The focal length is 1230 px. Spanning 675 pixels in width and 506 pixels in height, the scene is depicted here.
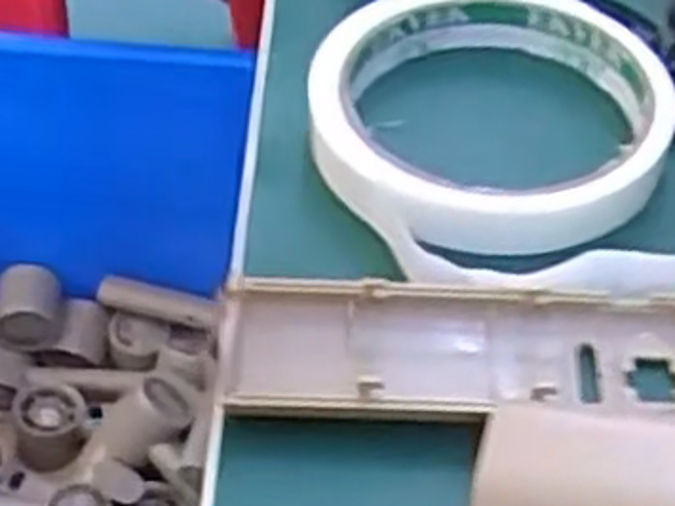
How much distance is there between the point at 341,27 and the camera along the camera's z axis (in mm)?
327

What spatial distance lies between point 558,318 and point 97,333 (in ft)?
2.83

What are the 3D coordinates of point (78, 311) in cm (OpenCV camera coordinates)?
(-22.4, 5.1, 108.5)

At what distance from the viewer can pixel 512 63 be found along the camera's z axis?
34.9 cm

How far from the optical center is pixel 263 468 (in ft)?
0.85

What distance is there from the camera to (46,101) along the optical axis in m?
0.96

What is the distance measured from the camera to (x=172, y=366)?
104.7 centimetres

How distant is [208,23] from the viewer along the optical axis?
1.25 meters

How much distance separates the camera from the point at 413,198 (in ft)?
0.93

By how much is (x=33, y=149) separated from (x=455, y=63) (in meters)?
0.69

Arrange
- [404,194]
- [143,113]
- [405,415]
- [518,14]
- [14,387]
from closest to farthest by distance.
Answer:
1. [405,415]
2. [404,194]
3. [518,14]
4. [143,113]
5. [14,387]

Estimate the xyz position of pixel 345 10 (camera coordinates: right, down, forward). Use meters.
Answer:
(0.002, -0.066, 0.338)

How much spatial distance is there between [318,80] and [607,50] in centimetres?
7.9

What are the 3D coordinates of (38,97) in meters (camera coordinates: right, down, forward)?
(-0.225, -0.116, 0.955)

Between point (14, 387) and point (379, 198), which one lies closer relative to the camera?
point (379, 198)

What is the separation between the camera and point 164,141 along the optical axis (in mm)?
965

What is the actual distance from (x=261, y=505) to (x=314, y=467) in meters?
0.01

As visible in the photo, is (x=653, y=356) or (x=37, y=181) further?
(x=37, y=181)

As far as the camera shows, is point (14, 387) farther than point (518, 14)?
Yes

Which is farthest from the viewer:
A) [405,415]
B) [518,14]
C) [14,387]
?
[14,387]

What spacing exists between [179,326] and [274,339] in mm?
803

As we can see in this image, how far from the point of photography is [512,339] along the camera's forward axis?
10.49 inches

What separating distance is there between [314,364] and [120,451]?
2.459 feet
